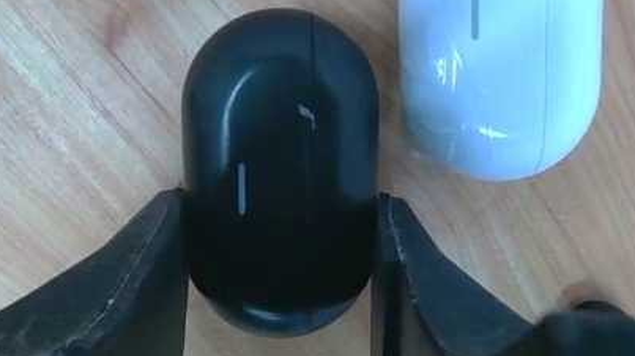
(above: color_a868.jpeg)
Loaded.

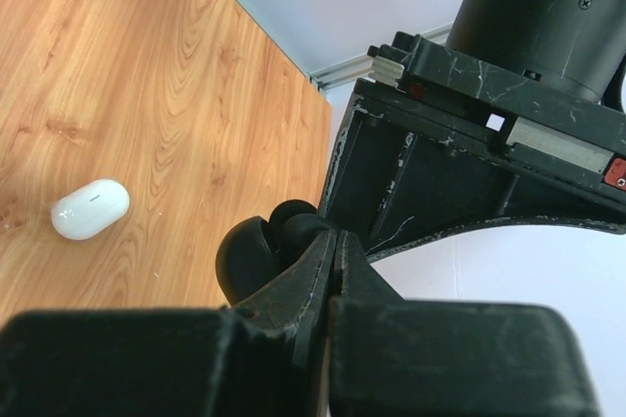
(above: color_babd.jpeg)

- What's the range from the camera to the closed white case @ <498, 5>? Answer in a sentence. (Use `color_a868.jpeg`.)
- The closed white case @ <498, 5> sits about 12.6 centimetres away.
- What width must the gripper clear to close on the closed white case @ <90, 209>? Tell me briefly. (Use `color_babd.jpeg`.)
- 4.0 centimetres wide.
